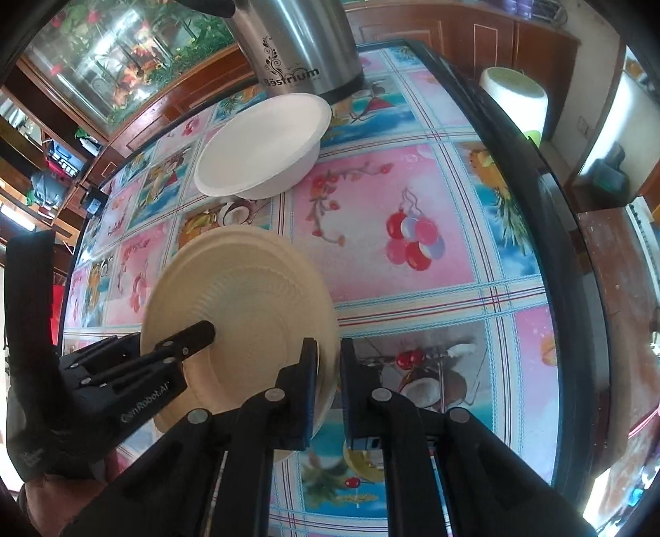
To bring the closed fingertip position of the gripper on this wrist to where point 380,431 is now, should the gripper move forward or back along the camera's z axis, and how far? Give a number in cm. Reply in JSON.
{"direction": "back", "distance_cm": 6.4}

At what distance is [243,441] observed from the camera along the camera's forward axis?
5.5 cm

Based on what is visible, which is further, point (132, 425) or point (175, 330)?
point (175, 330)

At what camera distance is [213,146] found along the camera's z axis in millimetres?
207

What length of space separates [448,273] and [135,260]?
0.345 metres

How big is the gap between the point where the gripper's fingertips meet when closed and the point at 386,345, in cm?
3.8

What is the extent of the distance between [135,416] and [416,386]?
0.482 ft

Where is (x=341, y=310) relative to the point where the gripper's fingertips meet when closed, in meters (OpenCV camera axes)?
(0.008, -0.017, 0.033)

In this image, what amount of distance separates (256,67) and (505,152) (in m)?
0.262

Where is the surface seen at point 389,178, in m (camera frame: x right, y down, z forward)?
(0.048, -0.079, 0.184)

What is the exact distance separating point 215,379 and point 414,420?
0.491 ft

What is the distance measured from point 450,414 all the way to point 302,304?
104 mm

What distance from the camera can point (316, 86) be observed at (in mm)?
213

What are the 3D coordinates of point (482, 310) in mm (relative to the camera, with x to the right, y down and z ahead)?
(94, 18, 135)

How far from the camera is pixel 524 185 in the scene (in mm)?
145

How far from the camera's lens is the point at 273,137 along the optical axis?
0.745 ft

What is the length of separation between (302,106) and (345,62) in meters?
0.086

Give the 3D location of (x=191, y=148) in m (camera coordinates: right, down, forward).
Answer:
(-0.204, -0.195, 0.303)

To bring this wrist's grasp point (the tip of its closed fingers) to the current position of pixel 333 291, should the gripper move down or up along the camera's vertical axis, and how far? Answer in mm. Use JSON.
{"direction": "up", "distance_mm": 29}

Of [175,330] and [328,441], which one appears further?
[175,330]

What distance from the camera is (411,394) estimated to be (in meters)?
0.133

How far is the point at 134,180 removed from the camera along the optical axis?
355 millimetres

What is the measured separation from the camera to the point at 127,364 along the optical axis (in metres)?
0.097

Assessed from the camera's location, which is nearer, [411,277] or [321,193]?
[411,277]

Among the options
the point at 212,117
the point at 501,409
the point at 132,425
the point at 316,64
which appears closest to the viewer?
the point at 132,425

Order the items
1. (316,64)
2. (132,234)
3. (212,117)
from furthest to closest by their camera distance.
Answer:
1. (212,117)
2. (132,234)
3. (316,64)

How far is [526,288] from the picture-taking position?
128 millimetres
